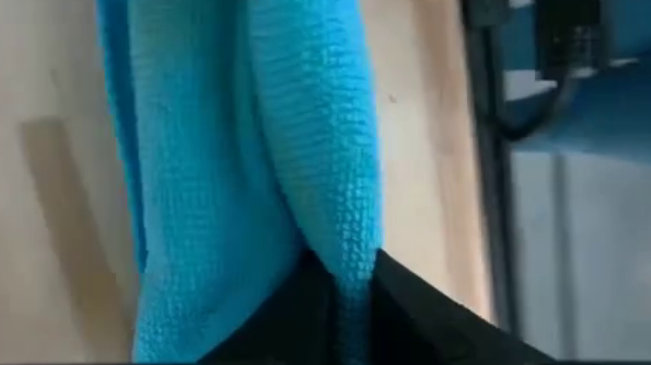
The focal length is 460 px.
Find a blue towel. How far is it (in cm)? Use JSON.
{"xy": [238, 84], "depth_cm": 9.6}
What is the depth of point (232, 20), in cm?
9.6
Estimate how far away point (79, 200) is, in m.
0.10
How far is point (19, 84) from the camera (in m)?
0.09
